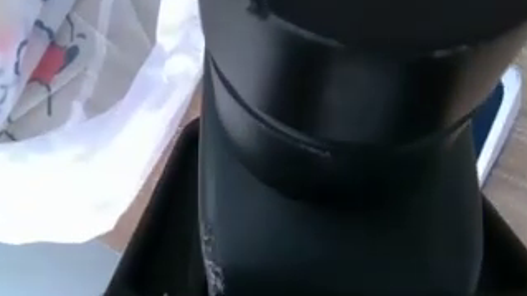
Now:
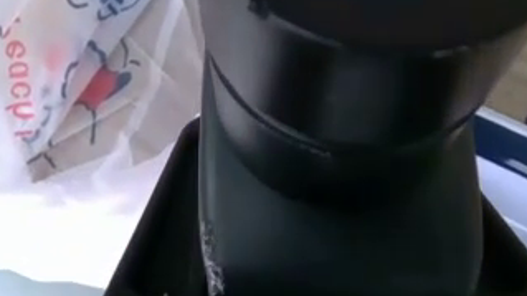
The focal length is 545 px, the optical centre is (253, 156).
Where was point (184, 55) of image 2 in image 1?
[125, 23]
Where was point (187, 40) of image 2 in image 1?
[126, 9]
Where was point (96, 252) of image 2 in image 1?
[62, 202]
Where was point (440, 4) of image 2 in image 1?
on the gripper
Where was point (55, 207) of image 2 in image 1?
[19, 161]
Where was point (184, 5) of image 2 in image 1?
out of view
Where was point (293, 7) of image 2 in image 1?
on the gripper
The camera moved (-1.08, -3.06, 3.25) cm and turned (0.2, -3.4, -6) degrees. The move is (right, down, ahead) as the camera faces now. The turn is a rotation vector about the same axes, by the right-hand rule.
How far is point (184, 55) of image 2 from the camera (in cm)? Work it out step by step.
Same point in image 1: (125, 23)
Lens distortion: small
Without the rotation = (125, 23) rotated by (-0.2, 3.4, 6) degrees = (173, 16)
Disparity in y = 16 − 55 = -39 px
Pixels from centre = 16 − 156 = -140 px
Depth = (focal length × move down − pixels from centre × move ahead) ÷ disparity = (545 × (-3.06) − (-140) × 3.25) ÷ (-39) = (-1667.7 − (-455)) ÷ (-39) = -1212.7 ÷ (-39) = 31.1 cm
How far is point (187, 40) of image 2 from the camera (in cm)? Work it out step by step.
Same point in image 1: (126, 9)
Lens distortion: small
Without the rotation = (126, 9) rotated by (-0.2, 3.4, 6) degrees = (175, 2)
Disparity in y = 2 − 40 = -38 px
Pixels from centre = 2 − 156 = -154 px
Depth = (focal length × move down − pixels from centre × move ahead) ÷ disparity = (545 × (-3.06) − (-154) × 3.25) ÷ (-38) = (-1667.7 − (-500.5)) ÷ (-38) = -1167.2 ÷ (-38) = 30.7 cm
